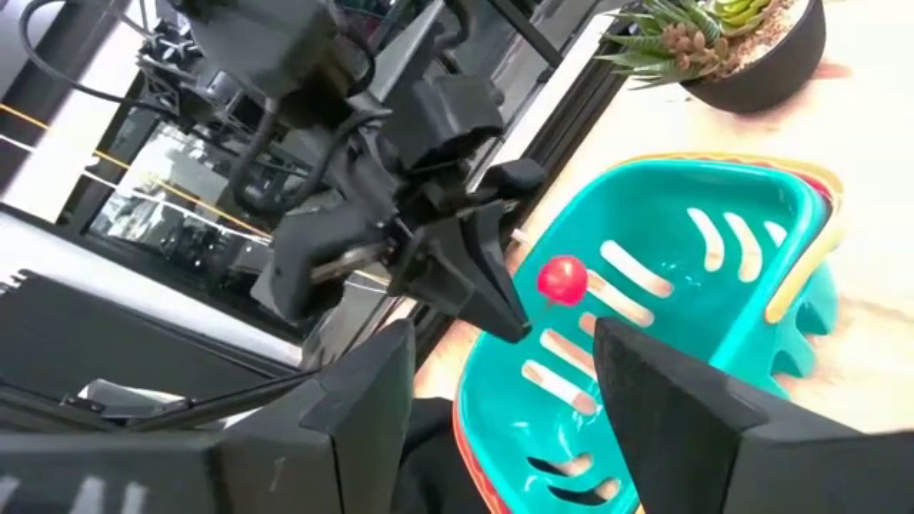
1. how far left-right is the red toy cherry relative to the hand
right by 41 mm
2. Looking down from my wrist, is the basket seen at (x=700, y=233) off to my left?
nope
3. Moving forward 370 mm along where it's aimed, does the hand stay short of the basket?
nope
4. How far should I advance the hand so its fingertips are level with the red toy cherry?
~135 mm
